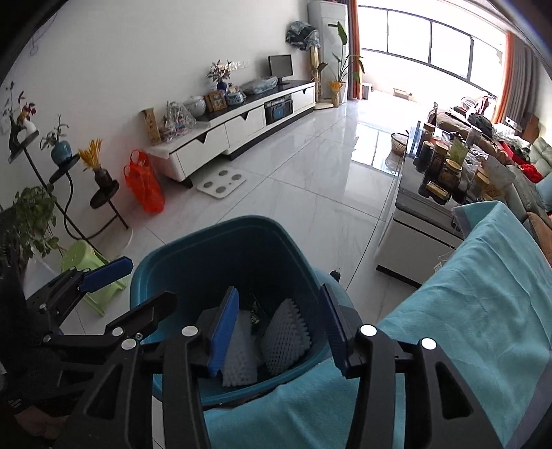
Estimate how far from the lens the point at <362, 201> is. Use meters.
1.259
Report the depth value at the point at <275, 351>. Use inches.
10.4
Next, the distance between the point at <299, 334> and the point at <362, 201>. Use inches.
47.2
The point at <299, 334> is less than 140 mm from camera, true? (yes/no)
no
